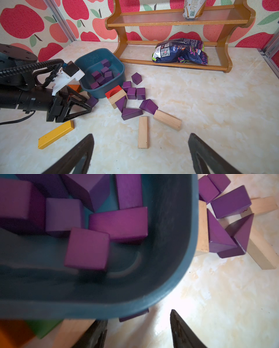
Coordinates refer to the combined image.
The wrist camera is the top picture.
<question>The red arch block at [114, 92] sideways from the fingers: how far?
Options: right by 94mm | left by 94mm</question>
<answer>left by 94mm</answer>
<question>How far sideways must you move the gripper to be aligned with the yellow bar at [55, 134]?
Options: right by 252mm | left by 252mm</question>
<answer>left by 252mm</answer>
<question>From the tips of the fingers, how far forward along the approach axis is the yellow bar at [55, 134]?
Options: 63mm | 132mm</question>
<answer>132mm</answer>
<question>how far forward along the tool axis is the red arch block at [114, 92] relative to the finger tips
Options: 138mm | 243mm | 430mm</question>
<answer>243mm</answer>
